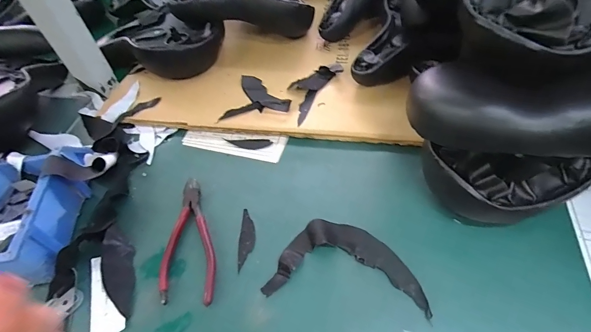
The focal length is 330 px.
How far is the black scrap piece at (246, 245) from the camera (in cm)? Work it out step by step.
Edge pixels: (246, 208), (238, 273)
Physical span across the view ≈ 7.5 cm
Span in the image = √((246 − 238)² + (273 − 208)²) = 65 px
Distance = focal length × physical span ÷ span in the image = 330 × 7.5 ÷ 65 = 38.1 cm
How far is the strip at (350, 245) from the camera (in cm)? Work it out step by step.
Edge pixels: (260, 289), (432, 314)
Physical span across the view ≈ 18.2 cm
Span in the image = √((432 − 260)² + (314 − 289)²) = 174 px
Distance = focal length × physical span ÷ span in the image = 330 × 18.2 ÷ 174 = 34.5 cm
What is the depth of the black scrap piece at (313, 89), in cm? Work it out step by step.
Edge pixels: (343, 67), (297, 125)
Physical span across the view ≈ 11.5 cm
Span in the image = √((343 − 297)² + (125 − 67)²) = 74 px
Distance = focal length × physical span ÷ span in the image = 330 × 11.5 ÷ 74 = 51.3 cm
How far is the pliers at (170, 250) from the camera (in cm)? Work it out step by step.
Edge pixels: (191, 178), (163, 304)
Physical span across the view ≈ 14.7 cm
Span in the image = √((191 − 163)² + (304 − 178)²) = 129 px
Distance = focal length × physical span ÷ span in the image = 330 × 14.7 ÷ 129 = 37.6 cm
